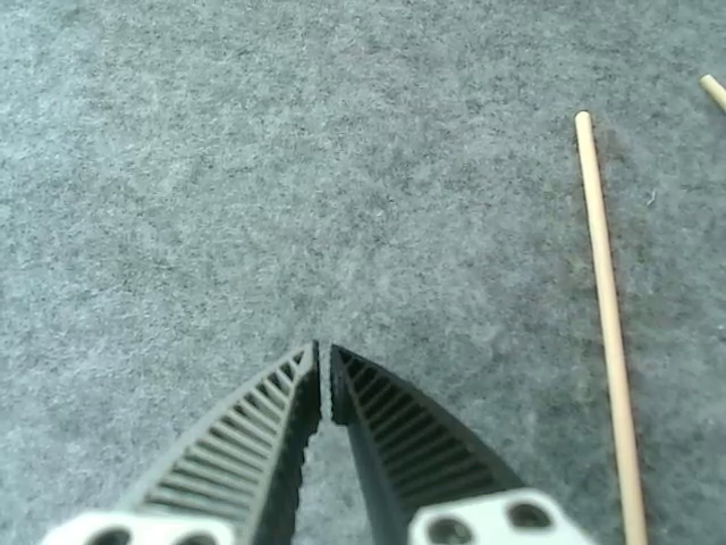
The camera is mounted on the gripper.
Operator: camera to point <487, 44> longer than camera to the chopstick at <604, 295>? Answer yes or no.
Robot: yes
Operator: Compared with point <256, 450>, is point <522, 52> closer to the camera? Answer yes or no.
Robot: no
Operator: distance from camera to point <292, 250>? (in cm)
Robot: around 19 centimetres
